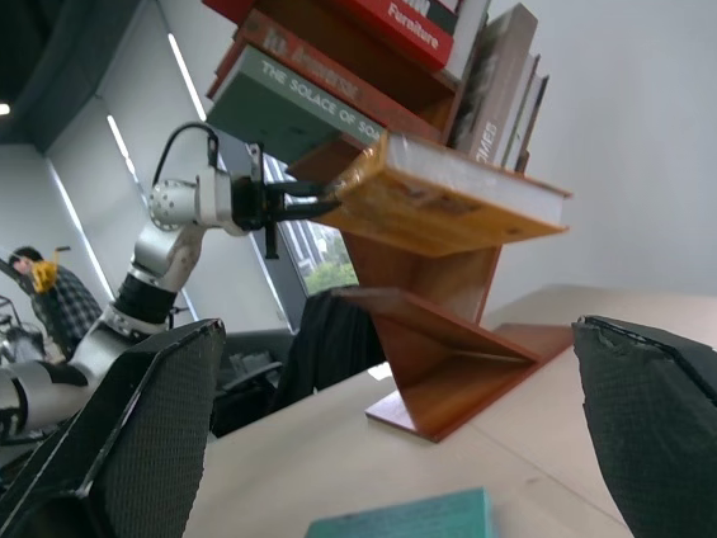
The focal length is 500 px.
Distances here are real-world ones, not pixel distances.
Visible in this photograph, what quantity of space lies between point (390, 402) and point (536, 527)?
0.32m

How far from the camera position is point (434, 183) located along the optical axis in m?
0.38

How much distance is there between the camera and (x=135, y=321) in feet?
1.76

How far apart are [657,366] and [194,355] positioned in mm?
74

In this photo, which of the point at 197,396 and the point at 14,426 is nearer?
the point at 197,396

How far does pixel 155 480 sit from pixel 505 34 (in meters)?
0.62

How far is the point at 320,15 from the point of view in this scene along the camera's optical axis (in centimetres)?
51.8

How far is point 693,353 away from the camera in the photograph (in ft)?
0.24

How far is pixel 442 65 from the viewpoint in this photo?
0.55 m

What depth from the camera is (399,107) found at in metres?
0.54

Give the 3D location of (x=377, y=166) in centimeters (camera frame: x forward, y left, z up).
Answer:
(37.5, -1.4, 7.6)

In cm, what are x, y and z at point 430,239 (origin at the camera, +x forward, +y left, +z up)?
(51.8, -7.4, 3.0)

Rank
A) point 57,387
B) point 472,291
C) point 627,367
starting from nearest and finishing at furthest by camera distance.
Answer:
1. point 627,367
2. point 57,387
3. point 472,291

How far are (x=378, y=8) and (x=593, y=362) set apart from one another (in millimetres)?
500

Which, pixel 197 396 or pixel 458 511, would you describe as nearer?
pixel 197 396

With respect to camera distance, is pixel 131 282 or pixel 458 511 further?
pixel 131 282

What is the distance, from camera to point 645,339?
79mm

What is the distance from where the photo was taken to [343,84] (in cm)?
50.7

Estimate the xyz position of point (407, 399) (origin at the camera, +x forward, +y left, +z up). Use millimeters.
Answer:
(652, -65, -171)

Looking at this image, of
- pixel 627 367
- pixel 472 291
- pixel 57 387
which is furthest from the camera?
pixel 472 291

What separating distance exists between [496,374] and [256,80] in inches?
17.18

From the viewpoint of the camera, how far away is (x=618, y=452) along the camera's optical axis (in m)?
0.09

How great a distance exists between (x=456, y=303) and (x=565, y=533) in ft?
1.01
